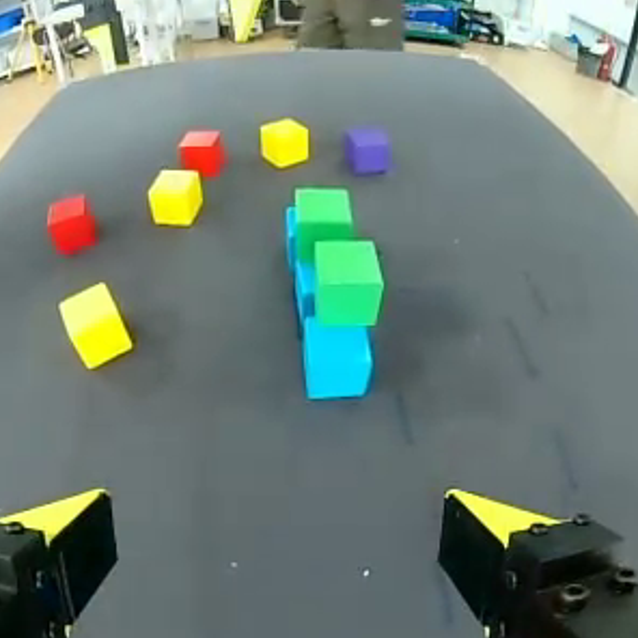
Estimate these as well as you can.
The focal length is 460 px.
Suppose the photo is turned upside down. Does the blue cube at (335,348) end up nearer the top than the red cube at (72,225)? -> Yes
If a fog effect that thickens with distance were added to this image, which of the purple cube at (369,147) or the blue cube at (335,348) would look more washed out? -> The purple cube
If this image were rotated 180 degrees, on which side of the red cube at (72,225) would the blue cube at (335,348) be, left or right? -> Left
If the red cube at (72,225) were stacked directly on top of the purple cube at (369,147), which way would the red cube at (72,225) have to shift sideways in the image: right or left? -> Right
